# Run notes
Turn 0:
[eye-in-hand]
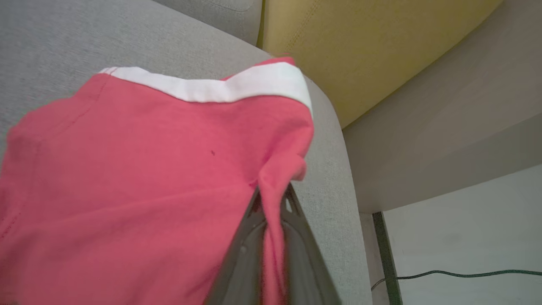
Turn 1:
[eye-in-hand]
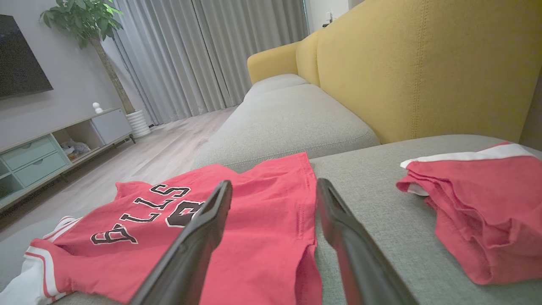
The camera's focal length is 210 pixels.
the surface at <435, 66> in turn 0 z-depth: 42.1 centimetres
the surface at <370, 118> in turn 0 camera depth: 54.9 centimetres
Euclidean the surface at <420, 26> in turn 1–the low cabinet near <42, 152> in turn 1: 256.8 centimetres
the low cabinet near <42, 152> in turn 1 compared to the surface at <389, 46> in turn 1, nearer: the surface at <389, 46> in turn 1
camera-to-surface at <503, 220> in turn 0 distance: 45.1 centimetres
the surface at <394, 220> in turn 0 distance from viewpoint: 67.3 centimetres
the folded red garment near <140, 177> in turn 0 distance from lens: 15.6 centimetres
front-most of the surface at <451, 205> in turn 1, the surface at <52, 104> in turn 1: the surface at <451, 205> in turn 1
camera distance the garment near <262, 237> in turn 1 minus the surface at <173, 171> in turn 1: -133.7 centimetres
